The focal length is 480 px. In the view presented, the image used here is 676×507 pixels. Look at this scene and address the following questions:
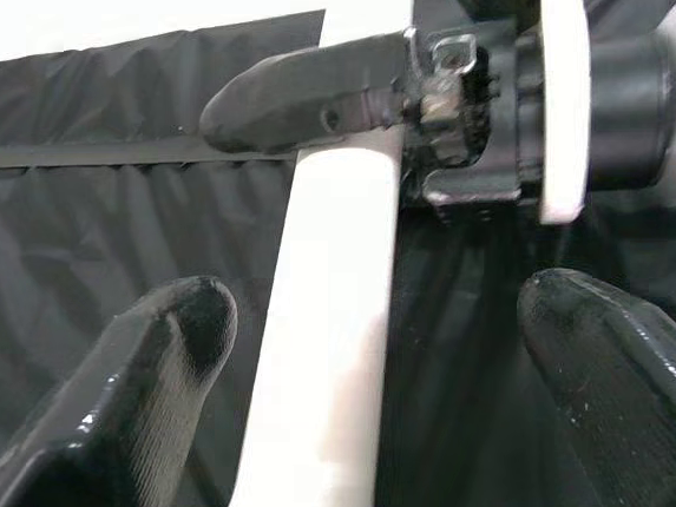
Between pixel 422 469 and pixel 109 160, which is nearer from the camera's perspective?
pixel 422 469

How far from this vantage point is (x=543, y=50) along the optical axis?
12.5 cm

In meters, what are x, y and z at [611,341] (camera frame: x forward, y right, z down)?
(0.069, 0.040, 0.013)

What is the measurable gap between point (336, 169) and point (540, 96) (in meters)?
0.057

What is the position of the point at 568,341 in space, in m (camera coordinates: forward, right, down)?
(0.082, 0.039, 0.015)

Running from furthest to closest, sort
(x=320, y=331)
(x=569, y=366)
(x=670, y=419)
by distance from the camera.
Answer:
(x=320, y=331) → (x=569, y=366) → (x=670, y=419)

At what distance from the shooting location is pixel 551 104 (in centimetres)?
11.8

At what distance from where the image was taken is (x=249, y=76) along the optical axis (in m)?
0.135

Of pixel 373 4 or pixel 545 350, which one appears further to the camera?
pixel 373 4

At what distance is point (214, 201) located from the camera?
24.1cm

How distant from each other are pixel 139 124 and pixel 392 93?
0.223 metres

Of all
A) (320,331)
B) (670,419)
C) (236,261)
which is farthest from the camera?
(236,261)

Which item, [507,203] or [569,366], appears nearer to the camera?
[569,366]

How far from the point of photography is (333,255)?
126 mm

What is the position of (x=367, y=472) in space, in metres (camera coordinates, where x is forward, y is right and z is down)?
(0.112, 0.007, 0.052)

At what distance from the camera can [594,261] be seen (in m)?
0.169

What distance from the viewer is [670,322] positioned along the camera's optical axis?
0.070 metres

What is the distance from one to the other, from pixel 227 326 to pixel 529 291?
0.062 metres

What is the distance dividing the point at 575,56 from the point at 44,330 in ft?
0.808

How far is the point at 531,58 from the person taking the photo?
0.130 m

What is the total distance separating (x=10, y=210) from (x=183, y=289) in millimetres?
278

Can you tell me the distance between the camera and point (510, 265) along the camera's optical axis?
17.2cm

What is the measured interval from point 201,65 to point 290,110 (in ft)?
0.648
